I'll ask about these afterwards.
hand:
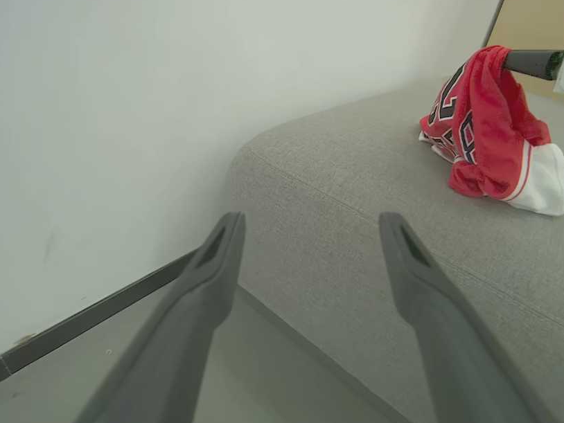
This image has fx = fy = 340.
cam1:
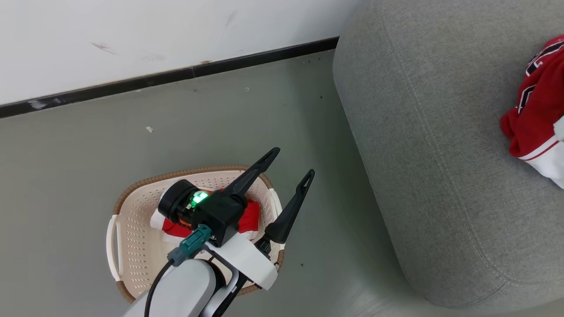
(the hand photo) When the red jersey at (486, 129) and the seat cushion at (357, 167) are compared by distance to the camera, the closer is the red jersey.
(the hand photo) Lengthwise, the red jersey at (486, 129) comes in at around 165 mm.
